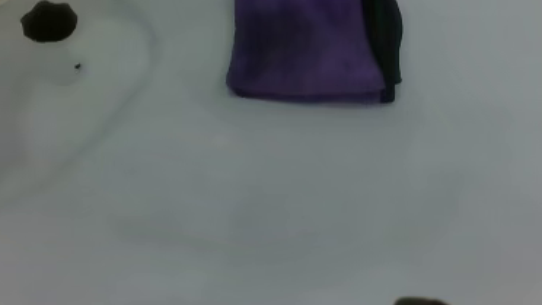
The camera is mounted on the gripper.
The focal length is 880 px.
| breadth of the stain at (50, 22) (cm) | 3.8 |
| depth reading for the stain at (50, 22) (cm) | 61.0 |
